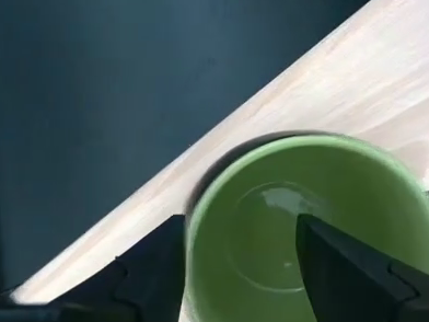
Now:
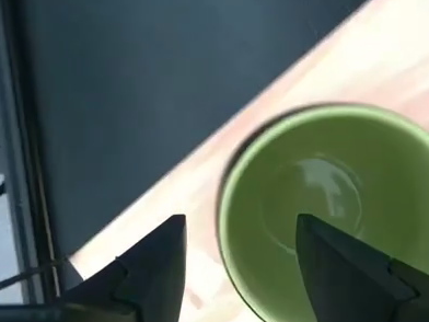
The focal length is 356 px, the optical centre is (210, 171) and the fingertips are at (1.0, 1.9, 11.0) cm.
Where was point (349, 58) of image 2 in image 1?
[315, 87]
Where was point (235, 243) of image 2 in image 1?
[198, 274]
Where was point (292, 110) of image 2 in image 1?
[259, 138]
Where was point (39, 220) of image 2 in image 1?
out of view
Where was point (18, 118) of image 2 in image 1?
out of view
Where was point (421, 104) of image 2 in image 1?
[386, 133]
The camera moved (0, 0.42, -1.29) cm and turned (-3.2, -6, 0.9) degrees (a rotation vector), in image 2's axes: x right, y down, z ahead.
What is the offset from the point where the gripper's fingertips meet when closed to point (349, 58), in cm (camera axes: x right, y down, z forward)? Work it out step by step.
Match in image 1: (315, 87)
Lens distortion: small
With the camera's turn undone = (315, 87) rotated by (3.2, 6, -0.9) degrees = (357, 60)
Disparity in x = 357 − 349 = 8 px, too small to triangulate
Depth ≈ 21.7 cm
Right of the camera = (x − centre x) × depth / focal length = (349 − 210) × 21.7 / 356 = 8.5 cm
Down from the camera = (y − centre y) × depth / focal length = (58 − 171) × 21.7 / 356 = -6.9 cm
Offset = (right, down, depth) − fingertips = (8.5, -6.9, 21.7) − (1.0, 1.9, 11.0) = (7.5, -8.8, 10.7) cm
If I closed now, would that point be between the fingertips? no
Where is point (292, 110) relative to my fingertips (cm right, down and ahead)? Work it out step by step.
Match in image 1: (259, 138)
Lens distortion: small
With the camera's turn undone = (259, 138) rotated by (3.2, 6, -0.9) degrees = (297, 116)
Disparity in y = 116 − 110 = 6 px, too small to triangulate
Depth ≈ 22.2 cm
Right of the camera = (x − centre x) × depth / focal length = (292 − 210) × 22.2 / 356 = 5.1 cm
Down from the camera = (y − centre y) × depth / focal length = (110 − 171) × 22.2 / 356 = -3.8 cm
Offset = (right, down, depth) − fingertips = (5.1, -3.8, 22.2) − (1.0, 1.9, 11.0) = (4.1, -5.7, 11.2) cm
If I closed now, would that point be between the fingertips? no
